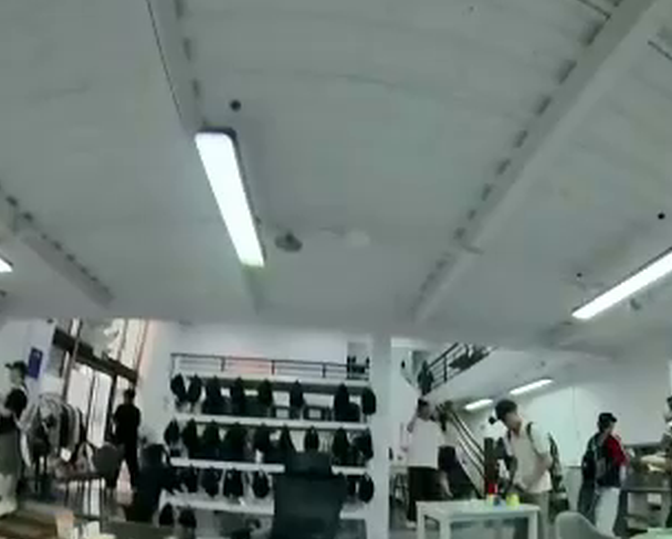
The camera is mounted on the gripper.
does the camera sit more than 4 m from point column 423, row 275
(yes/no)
no

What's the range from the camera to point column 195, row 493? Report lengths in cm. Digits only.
247.3

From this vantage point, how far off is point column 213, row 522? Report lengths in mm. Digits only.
2576

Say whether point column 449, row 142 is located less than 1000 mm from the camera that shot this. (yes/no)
no

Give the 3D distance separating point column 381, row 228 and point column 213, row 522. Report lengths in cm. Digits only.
316.4

